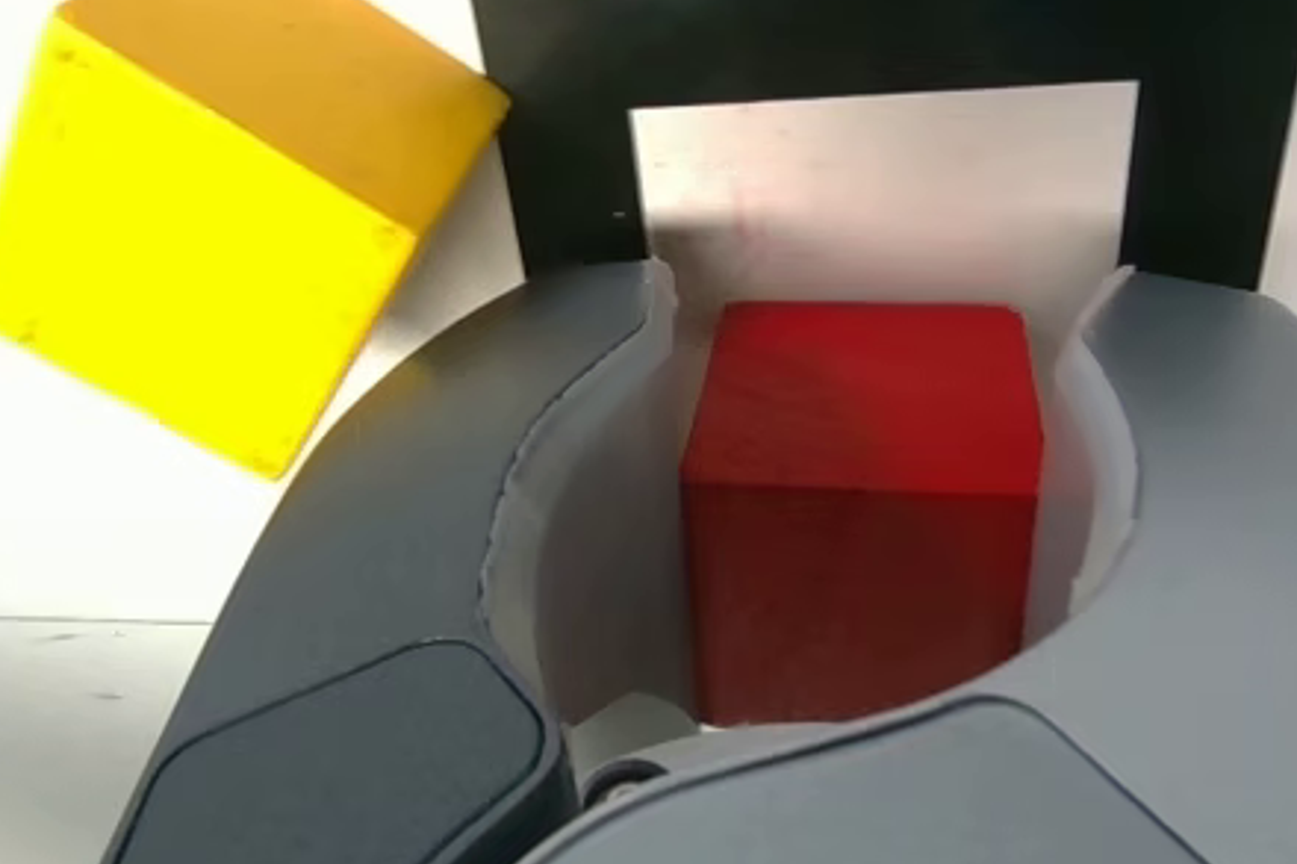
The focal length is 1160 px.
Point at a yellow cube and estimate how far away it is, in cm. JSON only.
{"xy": [243, 148], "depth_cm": 11.0}
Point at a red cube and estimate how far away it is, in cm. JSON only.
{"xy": [865, 452], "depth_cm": 12.4}
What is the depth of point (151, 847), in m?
0.07
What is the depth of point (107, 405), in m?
0.18
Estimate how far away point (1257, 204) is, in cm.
14.3
